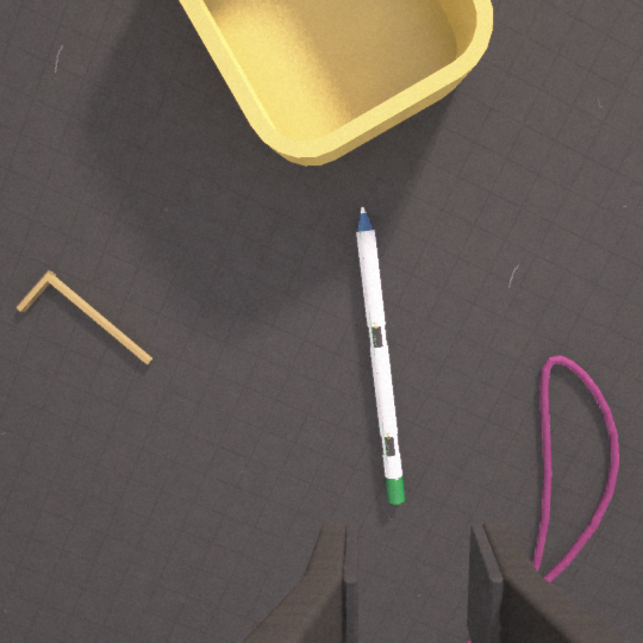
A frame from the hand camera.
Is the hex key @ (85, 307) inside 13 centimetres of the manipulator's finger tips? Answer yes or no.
no

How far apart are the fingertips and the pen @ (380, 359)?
0.163 metres

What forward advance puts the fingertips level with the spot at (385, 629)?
0.176 metres

